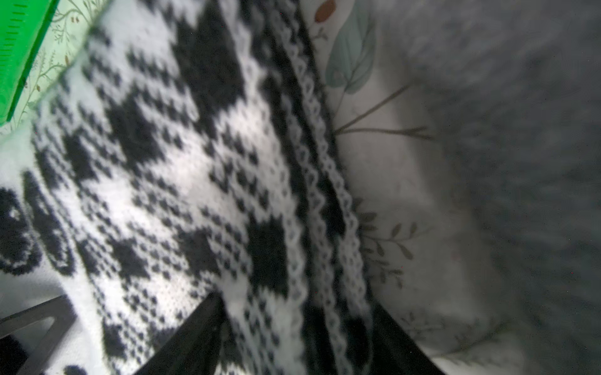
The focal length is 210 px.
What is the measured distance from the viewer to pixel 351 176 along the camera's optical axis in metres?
0.087

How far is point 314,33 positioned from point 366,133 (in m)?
0.041

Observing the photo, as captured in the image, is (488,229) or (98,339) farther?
(98,339)

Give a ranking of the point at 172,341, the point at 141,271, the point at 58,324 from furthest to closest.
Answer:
1. the point at 58,324
2. the point at 141,271
3. the point at 172,341

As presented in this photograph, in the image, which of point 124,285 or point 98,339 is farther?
point 98,339

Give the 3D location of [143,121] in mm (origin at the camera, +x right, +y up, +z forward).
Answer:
(-46, 18, 65)

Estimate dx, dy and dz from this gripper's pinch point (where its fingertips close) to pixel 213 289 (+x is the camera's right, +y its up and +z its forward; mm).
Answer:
(-34, 9, -6)

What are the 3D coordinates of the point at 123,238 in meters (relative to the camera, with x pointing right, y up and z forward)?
(-0.070, -0.021, 0.087)

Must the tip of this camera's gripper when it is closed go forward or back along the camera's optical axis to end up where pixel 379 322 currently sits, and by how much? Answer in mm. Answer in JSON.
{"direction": "back", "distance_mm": 22}

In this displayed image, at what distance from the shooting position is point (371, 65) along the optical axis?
76 mm

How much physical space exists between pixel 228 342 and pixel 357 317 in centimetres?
5.2

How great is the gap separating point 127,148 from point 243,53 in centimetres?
5.0

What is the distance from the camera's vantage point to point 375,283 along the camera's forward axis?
92 mm

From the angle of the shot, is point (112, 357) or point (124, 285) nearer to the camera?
point (124, 285)

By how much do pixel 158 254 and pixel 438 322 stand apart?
119mm

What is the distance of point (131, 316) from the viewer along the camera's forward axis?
0.101 meters

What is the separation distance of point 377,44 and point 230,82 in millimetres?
53

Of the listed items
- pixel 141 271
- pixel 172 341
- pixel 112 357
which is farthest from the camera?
pixel 112 357

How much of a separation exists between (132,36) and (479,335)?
0.146 metres

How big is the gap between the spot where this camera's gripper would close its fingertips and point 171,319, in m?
0.057

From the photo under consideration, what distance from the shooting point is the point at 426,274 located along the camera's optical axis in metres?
0.082

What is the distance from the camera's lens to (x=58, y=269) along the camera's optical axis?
13.2 centimetres

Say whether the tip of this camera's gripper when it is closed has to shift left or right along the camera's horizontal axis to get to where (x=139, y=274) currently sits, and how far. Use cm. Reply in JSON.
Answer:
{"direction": "left", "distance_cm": 6.8}

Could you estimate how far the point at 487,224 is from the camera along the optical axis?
0.226 feet

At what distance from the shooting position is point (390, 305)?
0.299 feet

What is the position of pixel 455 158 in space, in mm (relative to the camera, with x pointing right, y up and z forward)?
(54, 8, 70)

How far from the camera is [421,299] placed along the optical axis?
3.34 inches
